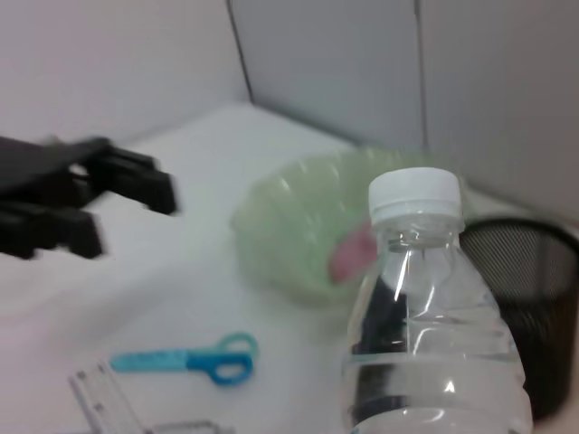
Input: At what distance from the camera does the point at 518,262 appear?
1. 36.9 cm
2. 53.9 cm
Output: 1.
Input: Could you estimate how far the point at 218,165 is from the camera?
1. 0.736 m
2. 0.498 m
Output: 1.
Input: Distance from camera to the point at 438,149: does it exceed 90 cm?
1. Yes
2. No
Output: 2.
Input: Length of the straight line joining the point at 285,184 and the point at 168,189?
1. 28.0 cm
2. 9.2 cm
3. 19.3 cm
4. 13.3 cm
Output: 3.
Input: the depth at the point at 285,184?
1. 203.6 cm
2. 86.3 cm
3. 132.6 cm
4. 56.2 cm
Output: 4.
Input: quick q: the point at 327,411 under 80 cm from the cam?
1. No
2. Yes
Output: 2.
